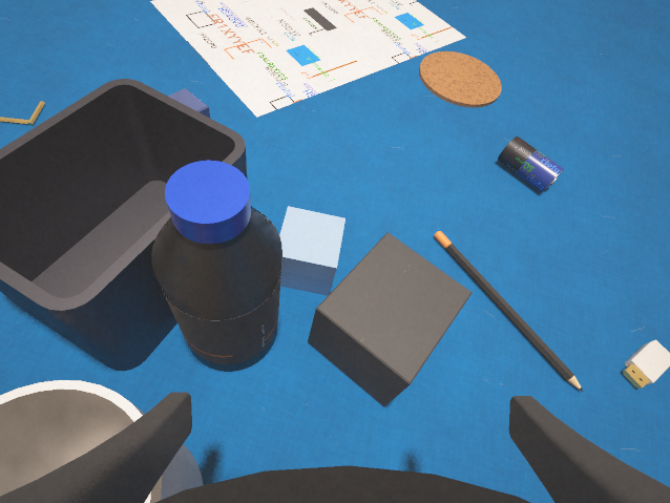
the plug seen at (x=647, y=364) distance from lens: 28.2 cm.
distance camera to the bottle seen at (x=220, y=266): 16.1 cm.
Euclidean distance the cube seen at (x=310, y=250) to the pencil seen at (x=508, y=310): 15.0 cm.
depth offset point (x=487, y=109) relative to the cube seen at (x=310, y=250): 16.9 cm.
